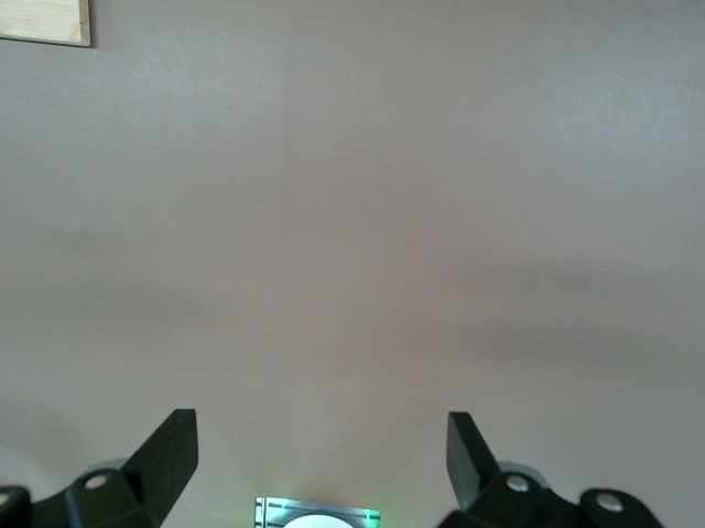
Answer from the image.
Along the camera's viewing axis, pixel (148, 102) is 0.518 m out.
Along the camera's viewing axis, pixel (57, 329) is 0.606 m out.
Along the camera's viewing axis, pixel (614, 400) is 0.588 m out.
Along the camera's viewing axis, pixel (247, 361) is 0.603 m out.
